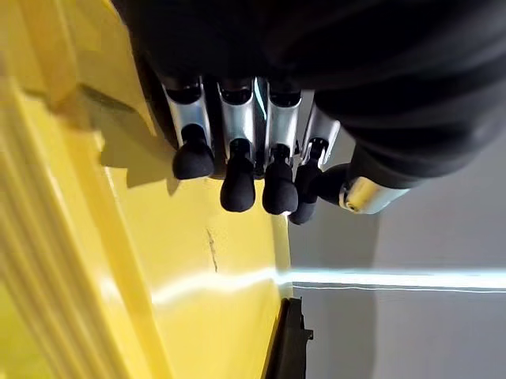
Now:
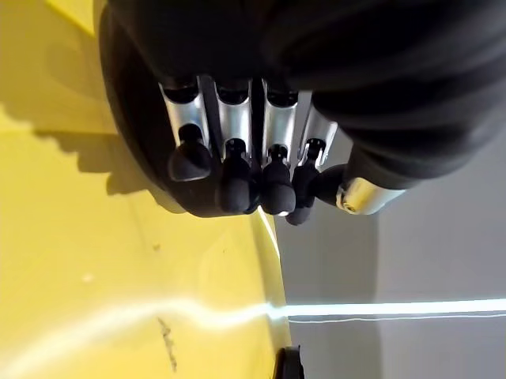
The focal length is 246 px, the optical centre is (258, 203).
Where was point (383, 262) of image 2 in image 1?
[386, 236]
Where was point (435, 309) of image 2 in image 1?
[430, 283]
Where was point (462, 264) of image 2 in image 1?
[462, 242]
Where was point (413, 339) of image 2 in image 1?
[406, 308]
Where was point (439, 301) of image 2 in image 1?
[435, 275]
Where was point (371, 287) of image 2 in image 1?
[372, 259]
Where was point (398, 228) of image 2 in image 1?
[404, 205]
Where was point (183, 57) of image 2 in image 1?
on the gripper
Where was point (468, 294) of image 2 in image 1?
[464, 270]
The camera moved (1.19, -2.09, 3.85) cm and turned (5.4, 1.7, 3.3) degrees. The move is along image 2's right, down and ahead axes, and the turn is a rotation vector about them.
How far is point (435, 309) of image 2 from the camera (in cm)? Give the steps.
Match in image 1: (430, 283)
Lens distortion: small
Corrected for the turn = (430, 283) rotated by (-5.4, -1.7, -3.3) degrees = (430, 297)
Disparity in y = 297 − 309 = -12 px
Pixels from centre = 297 − 203 = 94 px
Depth = (focal length × move down − pixels from centre × move ahead) ÷ disparity = (246 × (-2.09) − 94 × 3.85) ÷ (-12) = (-514.14 − 361.9) ÷ (-12) = -876.04 ÷ (-12) = 73.0 cm
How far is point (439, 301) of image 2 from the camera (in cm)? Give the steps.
Match in image 1: (435, 275)
Lens distortion: small
Corrected for the turn = (435, 275) rotated by (-5.4, -1.7, -3.3) degrees = (434, 289)
Disparity in y = 289 − 301 = -12 px
Pixels from centre = 289 − 203 = 86 px
Depth = (focal length × move down − pixels from centre × move ahead) ÷ disparity = (246 × (-2.09) − 86 × 3.85) ÷ (-12) = (-514.14 − 331.1) ÷ (-12) = -845.24 ÷ (-12) = 70.4 cm
